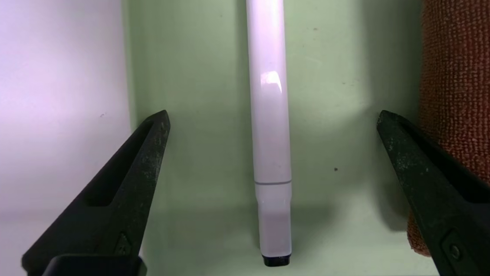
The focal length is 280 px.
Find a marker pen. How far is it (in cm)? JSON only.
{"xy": [269, 101], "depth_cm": 11.2}
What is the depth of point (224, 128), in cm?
12.8
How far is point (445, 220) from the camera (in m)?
0.077
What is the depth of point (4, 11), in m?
0.129
